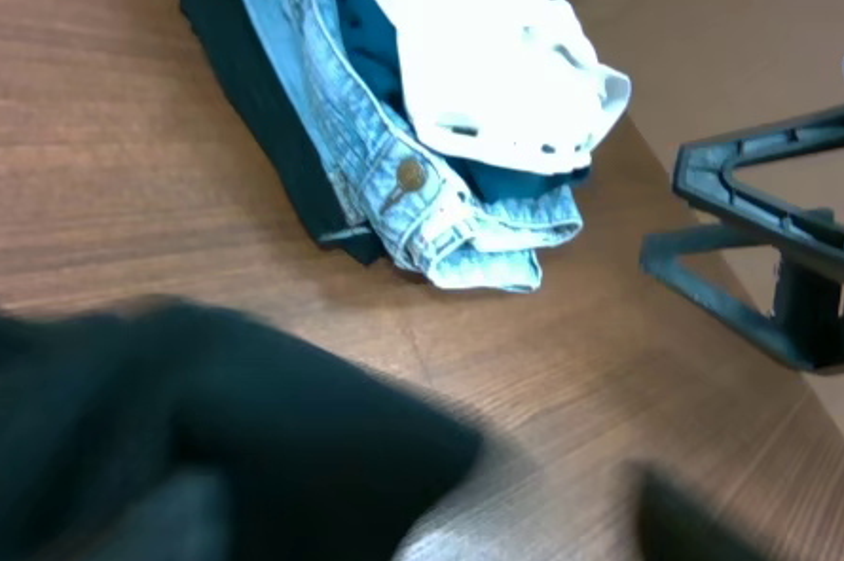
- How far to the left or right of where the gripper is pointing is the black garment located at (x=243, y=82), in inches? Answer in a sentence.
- Relative to the jaws, the side-to-side position of the black garment located at (x=243, y=82) is 4 in left.
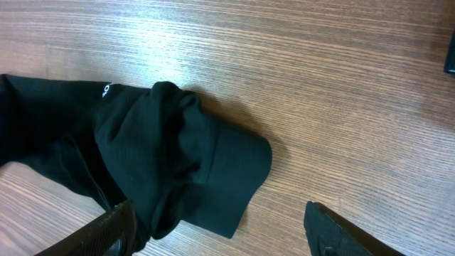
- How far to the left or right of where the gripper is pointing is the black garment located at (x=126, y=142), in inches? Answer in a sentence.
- Relative to the jaws, the side-to-side position of the black garment located at (x=126, y=142) is 4 in left.
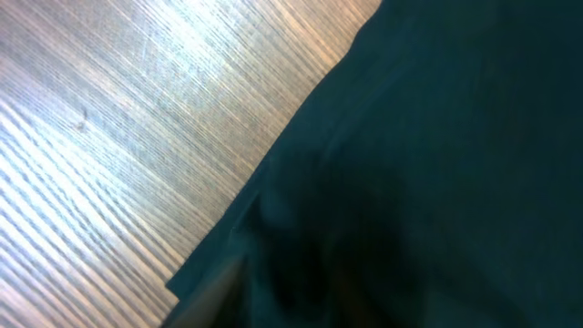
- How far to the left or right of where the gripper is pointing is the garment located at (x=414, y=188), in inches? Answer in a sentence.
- Relative to the jaws, the side-to-side position of the garment located at (x=414, y=188) is 3 in right.
